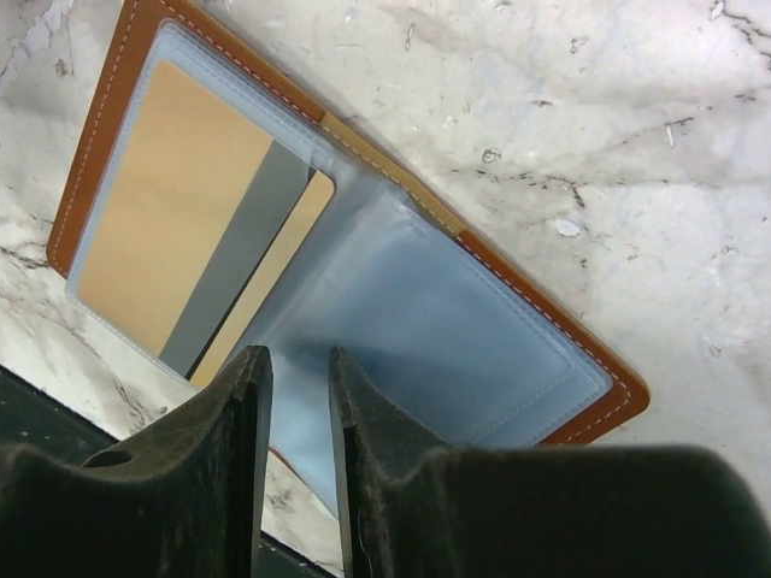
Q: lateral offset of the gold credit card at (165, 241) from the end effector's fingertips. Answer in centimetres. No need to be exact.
4 to the left
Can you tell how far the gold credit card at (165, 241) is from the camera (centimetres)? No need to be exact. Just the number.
15
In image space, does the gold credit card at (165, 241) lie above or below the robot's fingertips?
above
